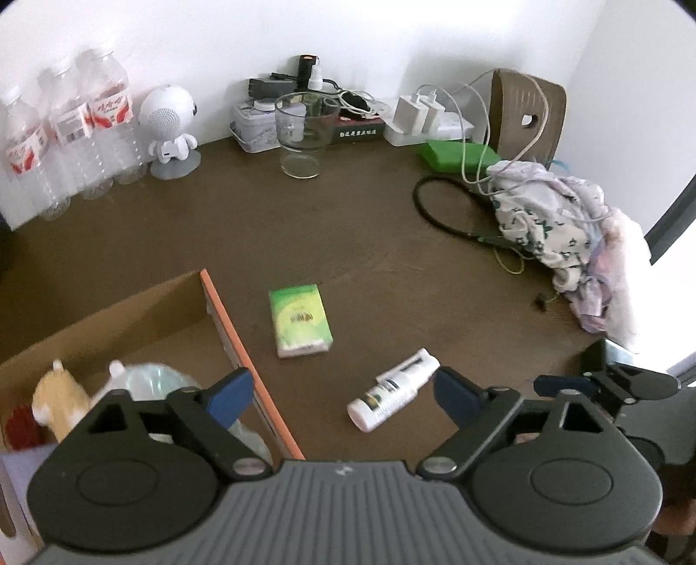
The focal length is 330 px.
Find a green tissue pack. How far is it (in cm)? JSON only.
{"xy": [300, 319], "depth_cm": 30.2}
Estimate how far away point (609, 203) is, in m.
0.93
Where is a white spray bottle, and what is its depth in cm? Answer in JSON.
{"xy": [391, 391], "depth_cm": 27.1}
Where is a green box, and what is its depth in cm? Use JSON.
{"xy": [457, 154], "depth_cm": 50.5}
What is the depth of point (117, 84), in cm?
27.6
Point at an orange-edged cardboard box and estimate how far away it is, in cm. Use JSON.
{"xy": [226, 330], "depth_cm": 23.1}
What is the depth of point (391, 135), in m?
0.53
